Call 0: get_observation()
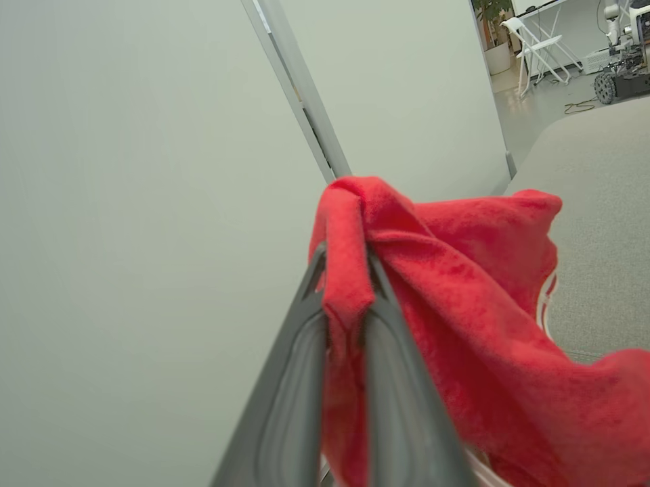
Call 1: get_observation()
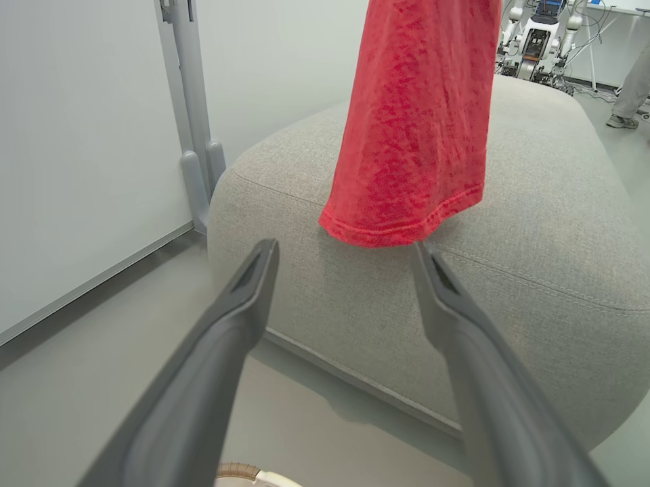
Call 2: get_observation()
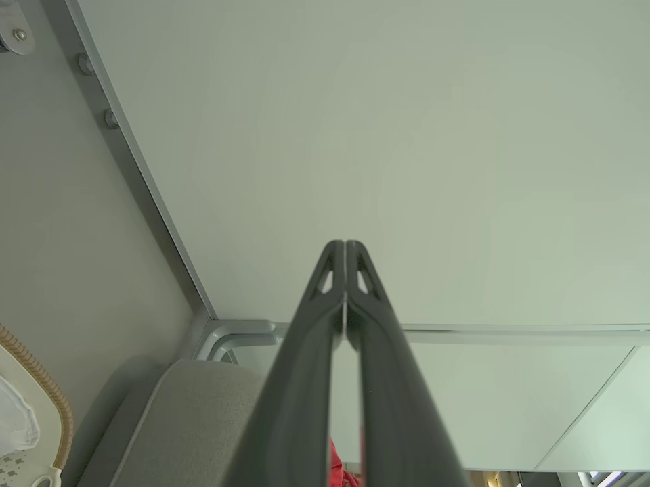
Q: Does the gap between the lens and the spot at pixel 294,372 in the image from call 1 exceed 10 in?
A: Yes
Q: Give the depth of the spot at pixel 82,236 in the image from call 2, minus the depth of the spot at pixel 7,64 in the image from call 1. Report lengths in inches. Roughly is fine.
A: 8 in
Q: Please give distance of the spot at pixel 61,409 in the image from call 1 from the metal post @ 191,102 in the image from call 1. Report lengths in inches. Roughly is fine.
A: 22 in
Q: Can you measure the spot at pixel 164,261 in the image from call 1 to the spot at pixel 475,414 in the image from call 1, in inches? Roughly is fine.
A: 31 in
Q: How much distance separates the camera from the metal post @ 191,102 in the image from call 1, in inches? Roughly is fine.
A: 25 in
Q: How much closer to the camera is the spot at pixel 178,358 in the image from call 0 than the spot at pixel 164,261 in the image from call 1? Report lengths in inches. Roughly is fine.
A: 9 in
